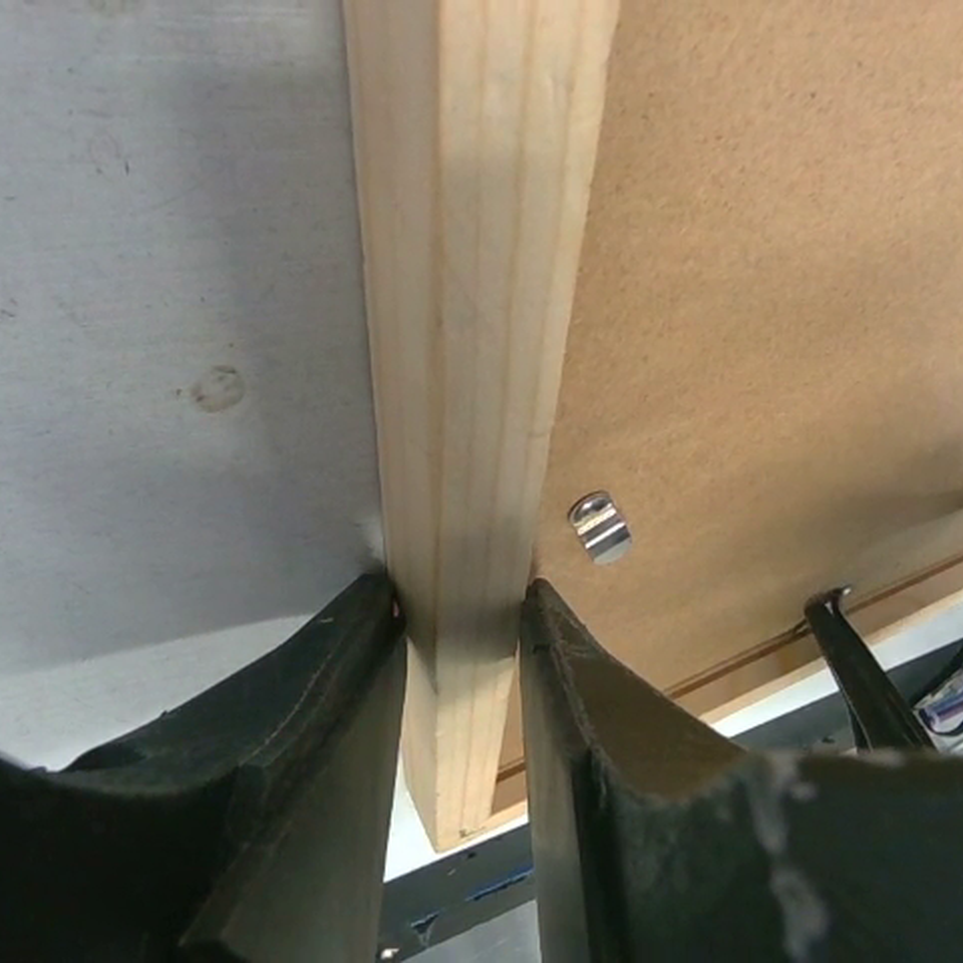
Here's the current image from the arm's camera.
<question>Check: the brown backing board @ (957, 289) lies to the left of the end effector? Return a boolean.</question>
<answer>false</answer>
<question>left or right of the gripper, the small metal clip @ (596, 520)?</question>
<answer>right</answer>
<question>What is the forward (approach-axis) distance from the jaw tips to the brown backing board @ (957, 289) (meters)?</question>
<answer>~0.041 m</answer>
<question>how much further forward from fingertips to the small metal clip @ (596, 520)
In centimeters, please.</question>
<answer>~1.0 cm</answer>
